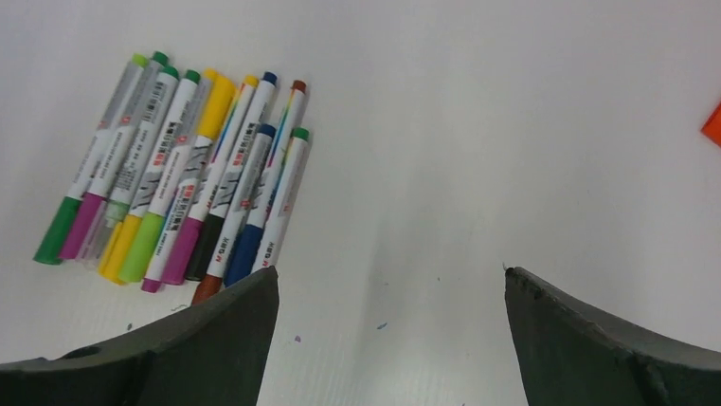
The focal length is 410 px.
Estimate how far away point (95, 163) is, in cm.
24.7
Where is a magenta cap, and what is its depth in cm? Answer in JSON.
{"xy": [191, 225], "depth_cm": 24.5}
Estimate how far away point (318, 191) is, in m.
0.264
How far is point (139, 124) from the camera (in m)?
0.254
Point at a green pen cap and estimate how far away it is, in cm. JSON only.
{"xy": [141, 250], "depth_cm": 23.8}
